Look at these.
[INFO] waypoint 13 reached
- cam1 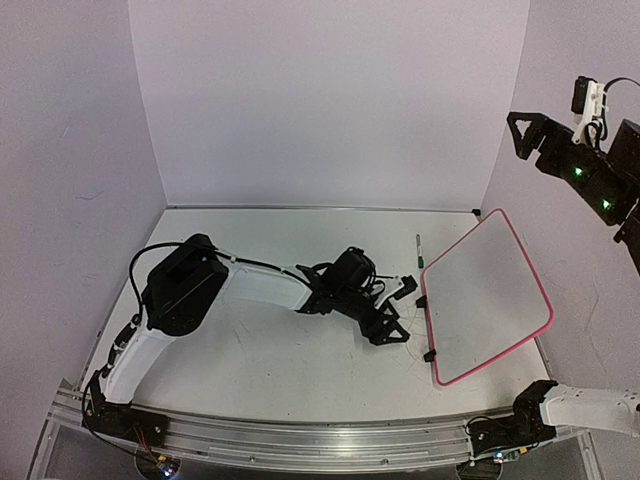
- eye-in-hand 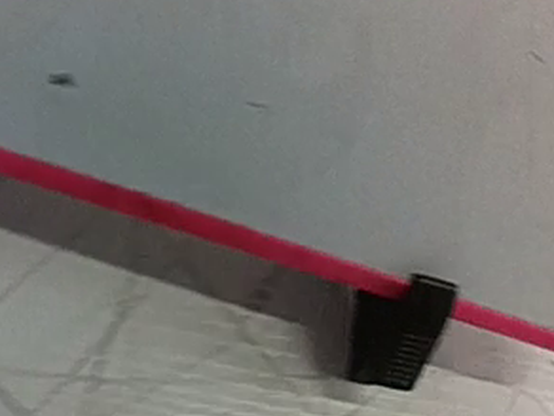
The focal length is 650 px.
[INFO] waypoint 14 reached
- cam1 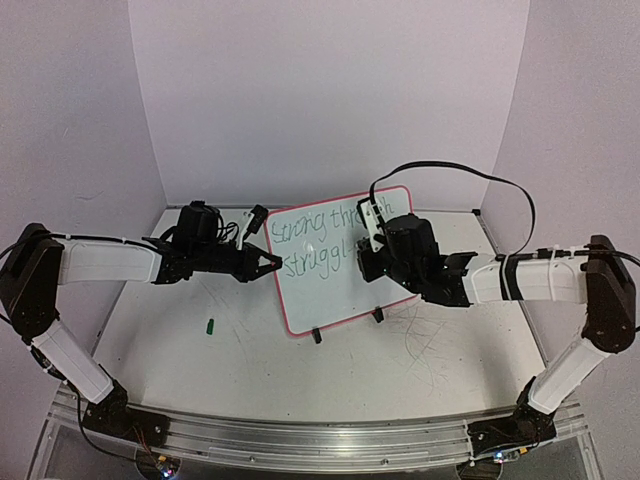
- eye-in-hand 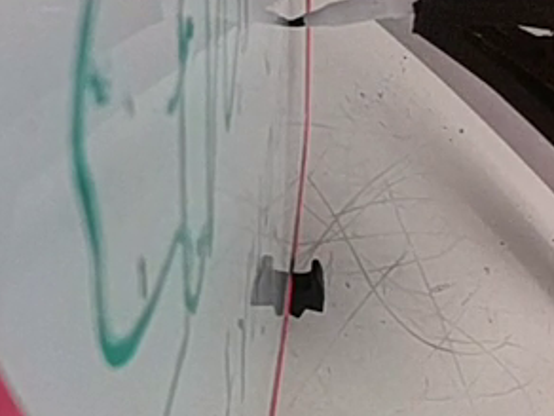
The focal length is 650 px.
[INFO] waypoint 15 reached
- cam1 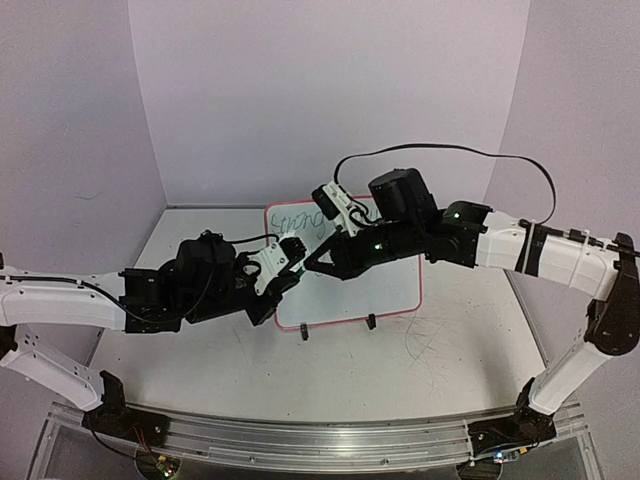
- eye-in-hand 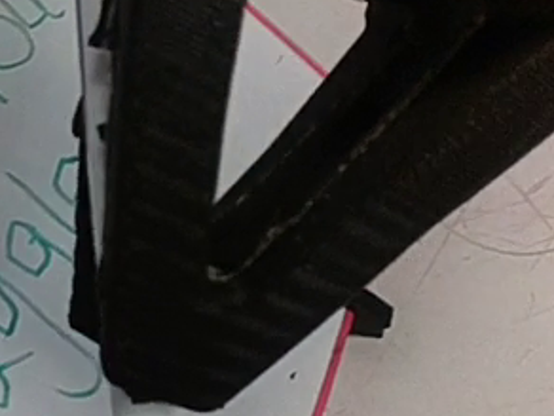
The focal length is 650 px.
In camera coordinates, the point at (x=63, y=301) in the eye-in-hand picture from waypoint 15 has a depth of 10 in.
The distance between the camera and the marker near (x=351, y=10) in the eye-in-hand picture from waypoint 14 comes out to 8 in.
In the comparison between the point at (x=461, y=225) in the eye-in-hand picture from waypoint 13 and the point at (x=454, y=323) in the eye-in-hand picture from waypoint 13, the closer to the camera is the point at (x=461, y=225) in the eye-in-hand picture from waypoint 13.
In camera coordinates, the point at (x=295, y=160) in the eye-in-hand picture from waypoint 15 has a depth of 3 in.
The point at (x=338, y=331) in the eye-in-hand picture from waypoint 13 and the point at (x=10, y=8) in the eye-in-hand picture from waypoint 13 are 5 in apart.
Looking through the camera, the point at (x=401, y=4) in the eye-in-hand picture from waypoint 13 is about 5 in away.
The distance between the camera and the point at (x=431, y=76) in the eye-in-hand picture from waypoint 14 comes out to 26 in.
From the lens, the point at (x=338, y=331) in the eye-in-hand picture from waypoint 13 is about 7 in away.
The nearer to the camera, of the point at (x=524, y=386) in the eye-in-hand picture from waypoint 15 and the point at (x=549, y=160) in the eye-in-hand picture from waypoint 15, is the point at (x=524, y=386) in the eye-in-hand picture from waypoint 15.
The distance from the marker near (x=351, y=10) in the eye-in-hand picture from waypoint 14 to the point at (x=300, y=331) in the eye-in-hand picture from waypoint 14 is 8 in.
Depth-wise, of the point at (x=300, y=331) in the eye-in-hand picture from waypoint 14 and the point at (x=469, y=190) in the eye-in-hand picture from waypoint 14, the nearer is the point at (x=300, y=331) in the eye-in-hand picture from waypoint 14.
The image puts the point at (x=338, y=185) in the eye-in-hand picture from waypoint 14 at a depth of 18 in.
